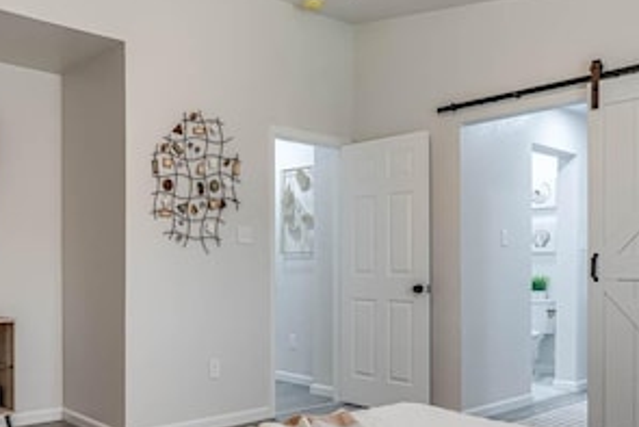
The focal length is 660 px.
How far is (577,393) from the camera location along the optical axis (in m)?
6.15

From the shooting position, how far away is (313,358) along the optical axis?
19.6ft

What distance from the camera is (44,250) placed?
4358 millimetres

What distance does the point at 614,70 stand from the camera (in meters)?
4.24

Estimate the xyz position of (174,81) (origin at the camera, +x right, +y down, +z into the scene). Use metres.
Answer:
(-0.94, -0.84, 4.23)

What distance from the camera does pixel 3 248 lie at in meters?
4.14

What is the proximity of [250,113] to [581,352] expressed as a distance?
3.89 meters

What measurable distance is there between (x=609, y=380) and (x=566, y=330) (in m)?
2.43

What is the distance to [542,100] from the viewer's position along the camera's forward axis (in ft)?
14.7

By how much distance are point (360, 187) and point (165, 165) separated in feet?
5.53

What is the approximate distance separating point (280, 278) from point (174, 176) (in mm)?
2477

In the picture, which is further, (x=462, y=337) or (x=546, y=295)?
(x=546, y=295)

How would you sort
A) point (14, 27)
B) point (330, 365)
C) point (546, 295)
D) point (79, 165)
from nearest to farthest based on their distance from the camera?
point (14, 27) → point (79, 165) → point (330, 365) → point (546, 295)

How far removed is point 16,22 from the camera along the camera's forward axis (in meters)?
3.58

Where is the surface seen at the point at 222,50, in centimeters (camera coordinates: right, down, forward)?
(-68, -108, 452)

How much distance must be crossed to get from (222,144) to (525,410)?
10.1 feet

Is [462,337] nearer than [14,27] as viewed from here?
No

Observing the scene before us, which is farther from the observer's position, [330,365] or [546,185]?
[546,185]

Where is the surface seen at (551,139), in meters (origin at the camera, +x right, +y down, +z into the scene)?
(1.96, -0.61, 6.19)

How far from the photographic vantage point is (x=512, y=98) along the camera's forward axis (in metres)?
4.60

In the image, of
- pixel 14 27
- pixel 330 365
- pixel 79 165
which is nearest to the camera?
pixel 14 27

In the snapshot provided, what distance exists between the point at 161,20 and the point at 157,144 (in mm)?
770

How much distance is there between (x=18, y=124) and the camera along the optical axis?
4306mm
